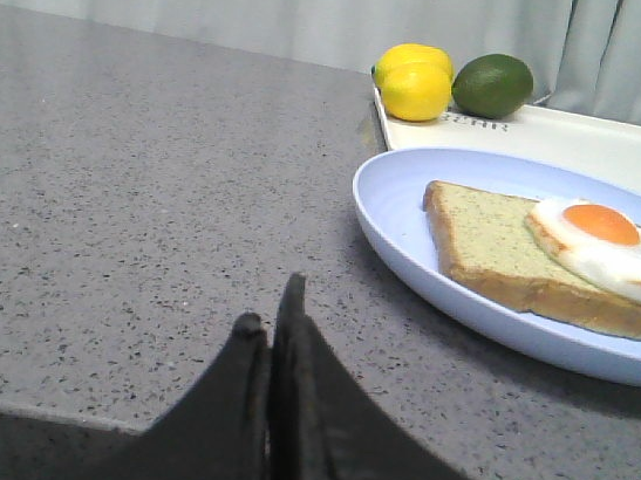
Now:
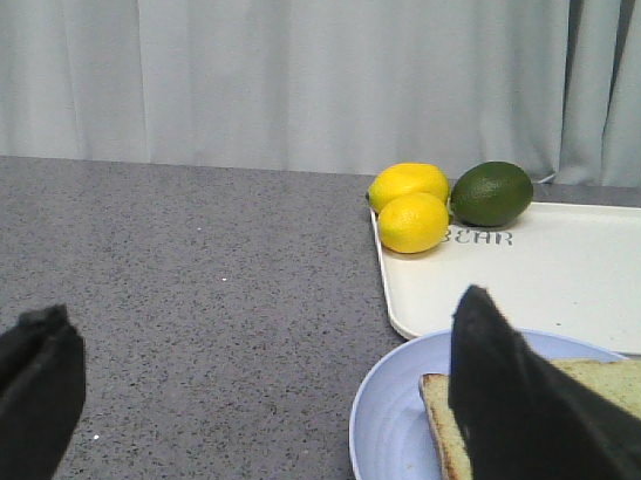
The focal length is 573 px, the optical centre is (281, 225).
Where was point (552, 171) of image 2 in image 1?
[548, 91]
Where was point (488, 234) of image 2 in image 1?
[484, 122]
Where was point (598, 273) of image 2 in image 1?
[587, 159]
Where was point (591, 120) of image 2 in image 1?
[592, 41]
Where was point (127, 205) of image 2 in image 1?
[128, 54]
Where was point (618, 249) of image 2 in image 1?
[606, 149]
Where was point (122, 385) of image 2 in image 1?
[122, 155]
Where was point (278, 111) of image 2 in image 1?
out of view
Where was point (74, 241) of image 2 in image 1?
[74, 66]
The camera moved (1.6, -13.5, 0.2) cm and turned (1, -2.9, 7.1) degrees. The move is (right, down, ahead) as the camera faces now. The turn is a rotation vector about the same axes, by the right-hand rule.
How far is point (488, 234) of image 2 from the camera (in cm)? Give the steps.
Same point in image 1: (484, 122)
Lens distortion: small
With the camera's turn undone = (484, 122) rotated by (-1, 2.9, -7.1) degrees = (502, 104)
Parallax in y = 104 - 234 = -130 px
Pixels from centre = 104 - 225 = -121 px
Depth = (focal length · move down - pixels from centre · move ahead) / parallax = (573 · (-13.5) - (-121) · 0.2) / (-130) = (-7735.5 - (-24.2)) / (-130) = -7711.3 / (-130) = 59.3 cm
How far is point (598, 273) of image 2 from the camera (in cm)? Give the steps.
Same point in image 1: (587, 159)
Lens distortion: small
With the camera's turn undone = (587, 159) rotated by (-1, 2.9, -7.1) degrees = (614, 127)
Parallax in y = 127 - 273 = -146 px
Pixels from centre = 127 - 225 = -98 px
Depth = (focal length · move down - pixels from centre · move ahead) / parallax = (573 · (-13.5) - (-98) · 0.2) / (-146) = (-7735.5 - (-19.6)) / (-146) = -7715.9 / (-146) = 52.8 cm
